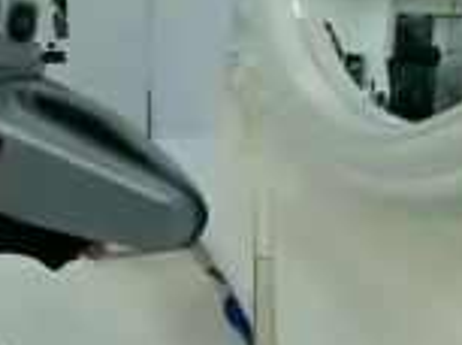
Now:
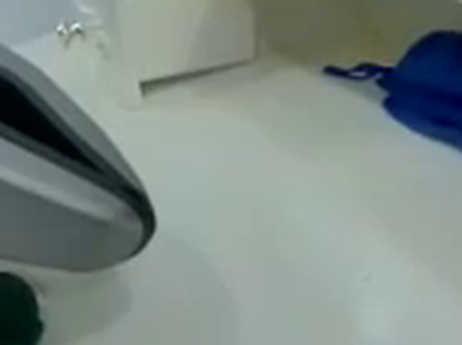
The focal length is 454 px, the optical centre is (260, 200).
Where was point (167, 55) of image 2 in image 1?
hidden
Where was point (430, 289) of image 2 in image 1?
out of view
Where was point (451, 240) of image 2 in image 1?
out of view
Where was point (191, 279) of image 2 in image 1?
out of view
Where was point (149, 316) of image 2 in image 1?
out of view
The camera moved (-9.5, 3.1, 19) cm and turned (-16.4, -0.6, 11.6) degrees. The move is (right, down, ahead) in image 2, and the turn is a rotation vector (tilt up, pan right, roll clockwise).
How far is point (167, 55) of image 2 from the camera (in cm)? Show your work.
Match in image 1: hidden, so can't triangulate
Estimated depth: about 30.0 cm
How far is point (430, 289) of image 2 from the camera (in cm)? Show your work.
Match in image 1: out of view, so can't triangulate
Estimated depth: about 15.1 cm
